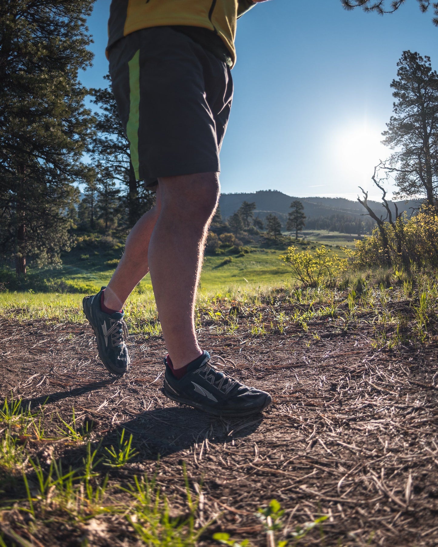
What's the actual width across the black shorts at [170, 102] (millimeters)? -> About 373 millimeters across.
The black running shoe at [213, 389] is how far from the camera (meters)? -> That's 0.994 meters.
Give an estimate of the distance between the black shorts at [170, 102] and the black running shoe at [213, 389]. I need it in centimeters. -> roughly 71.1 centimeters
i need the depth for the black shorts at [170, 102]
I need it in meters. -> Around 0.977 meters.
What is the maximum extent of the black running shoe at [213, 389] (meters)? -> About 0.270 meters, I think.
